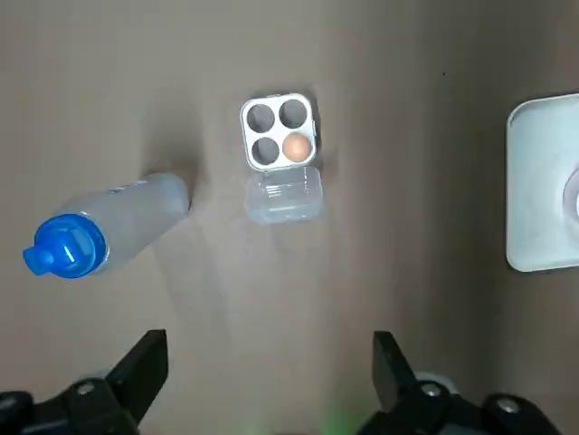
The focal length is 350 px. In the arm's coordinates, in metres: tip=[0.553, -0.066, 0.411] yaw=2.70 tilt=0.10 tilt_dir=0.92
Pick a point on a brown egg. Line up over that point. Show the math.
Brown egg: pixel (296, 149)
Spot straight below the gripper: (292, 212)
Offset right in the picture ≈ 0.003 m
Offset up in the picture ≈ 0.076 m
Picture right, in the arm's axes = (cos(yaw), sin(yaw)) = (cos(2.70), sin(2.70)) = (-0.904, 0.427)
Picture up, in the arm's axes = (-sin(yaw), cos(yaw)) = (-0.427, -0.904)
Move = offset right × picture right + offset up × picture up = 0.003 × (-0.904, 0.427) + 0.076 × (-0.427, -0.904) = (-0.035, -0.067) m
Target = tip + move = (0.553, -0.066) + (-0.035, -0.067) = (0.518, -0.133) m
Length of the move = √((-0.035)² + (-0.067)²) = 0.076 m
Lined up before moving (within 0.02 m)? 0.076 ≥ 0.02, so no
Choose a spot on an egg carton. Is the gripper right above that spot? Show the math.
Egg carton: pixel (270, 118)
Spot straight below the gripper: (292, 212)
Offset right in the picture ≈ -0.036 m
Offset up in the picture ≈ 0.119 m
Picture right, in the arm's axes = (cos(yaw), sin(yaw)) = (cos(2.70), sin(2.70)) = (-0.904, 0.427)
Picture up, in the arm's axes = (-sin(yaw), cos(yaw)) = (-0.427, -0.904)
Move = offset right × picture right + offset up × picture up = -0.036 × (-0.904, 0.427) + 0.119 × (-0.427, -0.904) = (-0.018, -0.123) m
Target = tip + move = (0.553, -0.066) + (-0.018, -0.123) = (0.535, -0.189) m
Length of the move = √((-0.018)² + (-0.123)²) = 0.124 m
Lined up (within 0.02 m)? 0.124 ≥ 0.02, so no
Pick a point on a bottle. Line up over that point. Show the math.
Bottle: pixel (99, 230)
Spot straight below the gripper: (292, 212)
Offset right in the picture ≈ -0.182 m
Offset up in the picture ≈ 0.004 m
Picture right, in the arm's axes = (cos(yaw), sin(yaw)) = (cos(2.70), sin(2.70)) = (-0.904, 0.427)
Picture up, in the arm's axes = (-sin(yaw), cos(yaw)) = (-0.427, -0.904)
Move = offset right × picture right + offset up × picture up = -0.182 × (-0.904, 0.427) + 0.004 × (-0.427, -0.904) = (0.163, -0.081) m
Target = tip + move = (0.553, -0.066) + (0.163, -0.081) = (0.716, -0.147) m
Length of the move = √(0.163² + (-0.081)²) = 0.182 m
Lined up before moving (within 0.02 m)? 0.182 ≥ 0.02, so no
